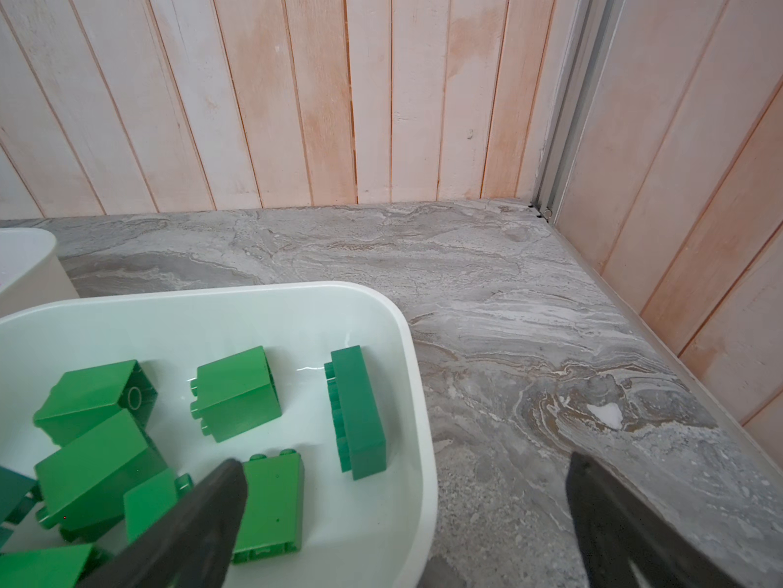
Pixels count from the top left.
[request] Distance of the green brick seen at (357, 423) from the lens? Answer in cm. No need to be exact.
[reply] roughly 17 cm
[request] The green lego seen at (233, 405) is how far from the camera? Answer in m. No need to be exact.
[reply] roughly 0.19 m
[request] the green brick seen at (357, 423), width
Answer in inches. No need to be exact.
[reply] roughly 1 in
